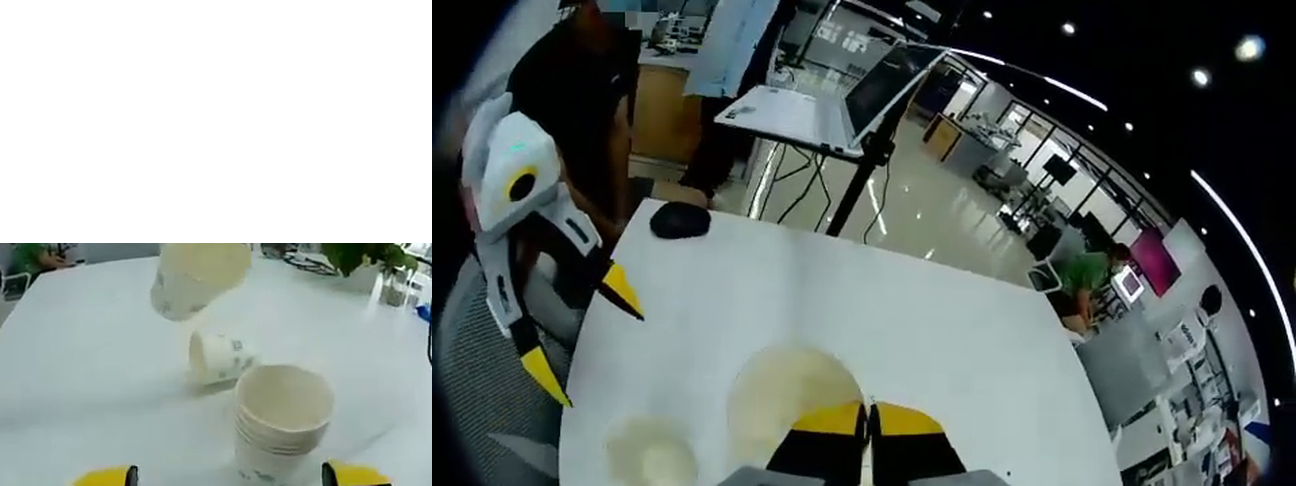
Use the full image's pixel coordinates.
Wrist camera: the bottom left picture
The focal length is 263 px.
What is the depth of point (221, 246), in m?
0.20
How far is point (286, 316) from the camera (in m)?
0.58
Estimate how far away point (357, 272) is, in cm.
79.9
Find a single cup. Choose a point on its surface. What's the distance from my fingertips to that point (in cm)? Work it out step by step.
Where the fingertips would meet: pixel (222, 448), depth ≈ 12.4 cm
Single cup: pixel (219, 358), depth ≈ 31.7 cm
Forward = object depth - fingertip depth = 31.7 - 12.4 = 19.3 cm
Right of the fingertips ≈ -0.8 cm
Down from the fingertips ≈ -3.6 cm
Straight-line distance = √(forward² + right² + down²) = √(19.3² + (-0.8)² + (-3.6)²) = 19.6 cm
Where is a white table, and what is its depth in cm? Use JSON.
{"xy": [73, 383], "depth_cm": 33.3}
